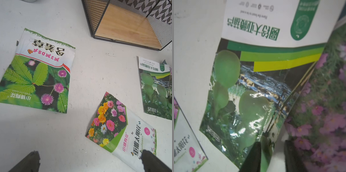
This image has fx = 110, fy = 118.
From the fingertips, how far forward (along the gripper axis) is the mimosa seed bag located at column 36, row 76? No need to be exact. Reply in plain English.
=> Roughly 12 cm.
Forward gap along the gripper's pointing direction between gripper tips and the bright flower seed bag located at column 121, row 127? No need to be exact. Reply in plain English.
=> 10 cm.
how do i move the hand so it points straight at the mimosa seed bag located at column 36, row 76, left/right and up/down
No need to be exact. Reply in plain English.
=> Shift 8 cm to the left and 2 cm up.
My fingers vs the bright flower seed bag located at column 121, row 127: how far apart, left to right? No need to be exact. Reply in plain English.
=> For the bright flower seed bag located at column 121, row 127: 8 cm to the right.
